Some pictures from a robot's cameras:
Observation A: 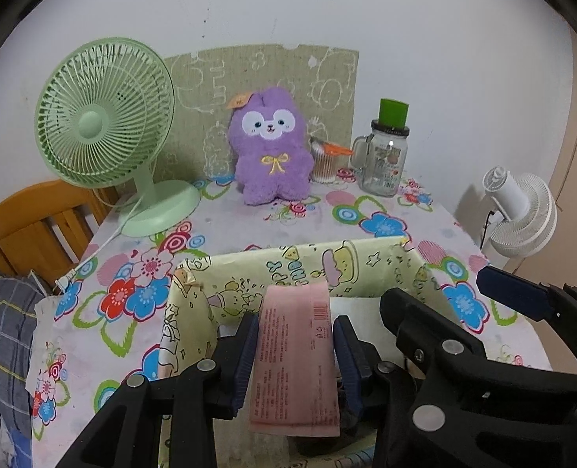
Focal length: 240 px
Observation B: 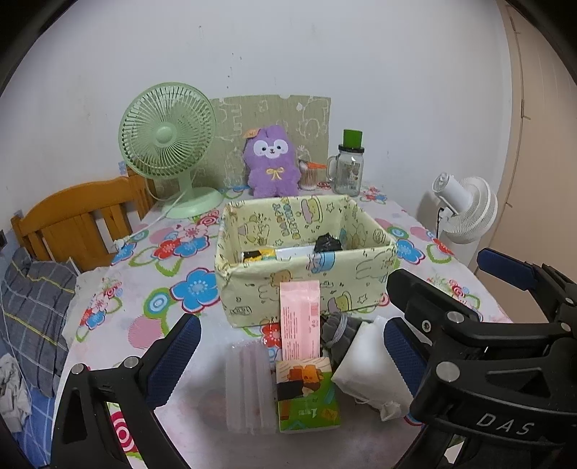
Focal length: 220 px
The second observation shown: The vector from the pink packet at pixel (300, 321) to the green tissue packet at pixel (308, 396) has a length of 2.9 in.
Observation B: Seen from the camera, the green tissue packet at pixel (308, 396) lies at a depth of 6.3 in.
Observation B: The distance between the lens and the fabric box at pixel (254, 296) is 8.5 in.
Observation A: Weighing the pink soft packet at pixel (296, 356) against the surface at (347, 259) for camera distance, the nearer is the pink soft packet at pixel (296, 356).
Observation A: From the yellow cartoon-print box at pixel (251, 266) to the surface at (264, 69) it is 15.8 in.
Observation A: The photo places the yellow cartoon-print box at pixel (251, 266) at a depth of 7.0 in.
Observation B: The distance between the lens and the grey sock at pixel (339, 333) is 8.2 in.
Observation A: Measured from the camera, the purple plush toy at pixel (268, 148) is 14.8 in away.
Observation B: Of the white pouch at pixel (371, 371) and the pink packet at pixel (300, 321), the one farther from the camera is the pink packet.
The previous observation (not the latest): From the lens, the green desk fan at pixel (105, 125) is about 8.1 in away.
